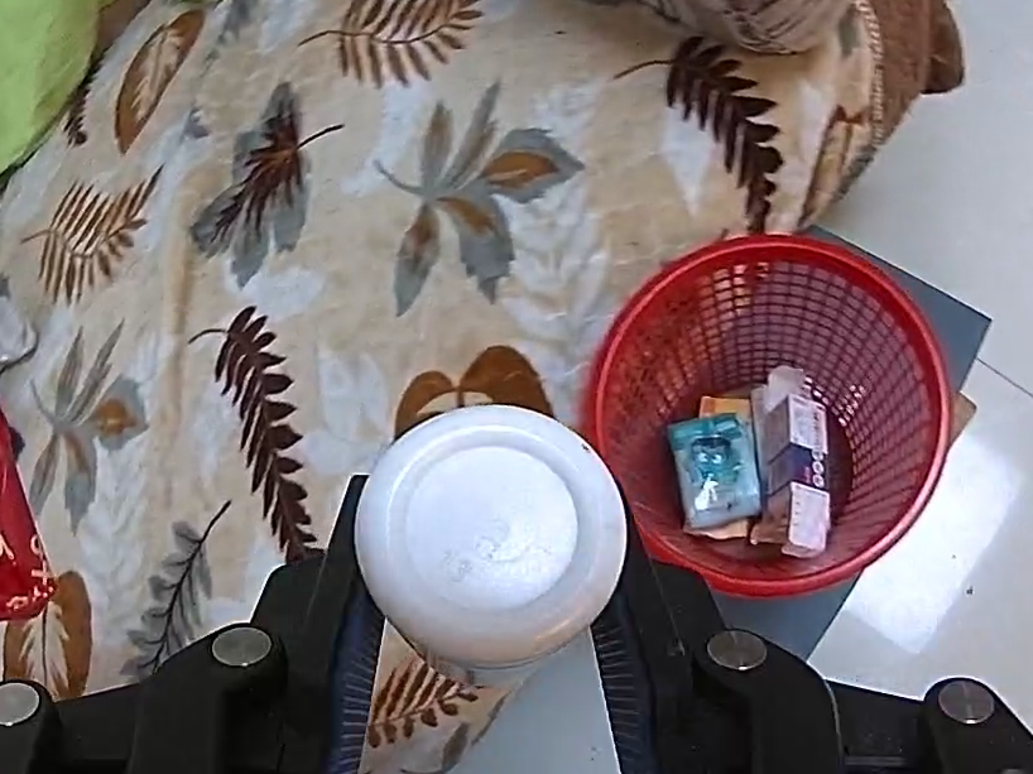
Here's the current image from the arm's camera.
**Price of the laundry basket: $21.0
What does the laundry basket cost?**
$21.0

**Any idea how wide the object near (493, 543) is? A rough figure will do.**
3 centimeters

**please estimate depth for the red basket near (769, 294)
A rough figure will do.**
48 centimeters

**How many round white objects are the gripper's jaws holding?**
Just one

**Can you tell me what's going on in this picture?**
A black gripper holds a round white object over a leaf-patterned cloth, beside a mesh-sided container with a few small packages in it.

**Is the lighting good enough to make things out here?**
Yes, the scene is brightly lit, with some glare on the shiny floor.

